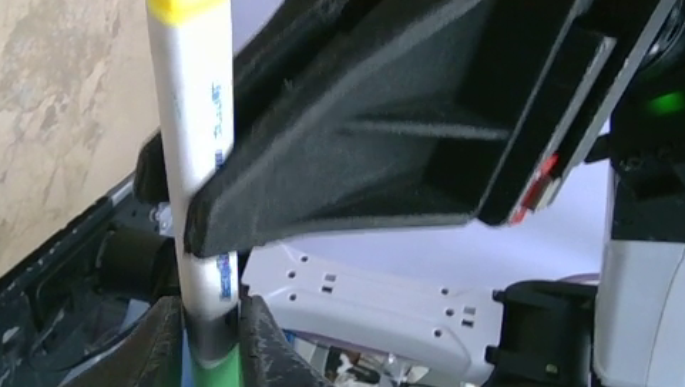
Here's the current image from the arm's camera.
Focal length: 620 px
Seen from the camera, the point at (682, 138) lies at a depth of 0.23 metres.
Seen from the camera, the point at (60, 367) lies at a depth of 0.49 metres.
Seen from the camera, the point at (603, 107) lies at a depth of 0.15 metres.
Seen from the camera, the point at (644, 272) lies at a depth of 0.33 metres.
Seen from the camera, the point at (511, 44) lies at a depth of 0.14 metres.
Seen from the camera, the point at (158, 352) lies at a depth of 0.11 metres.
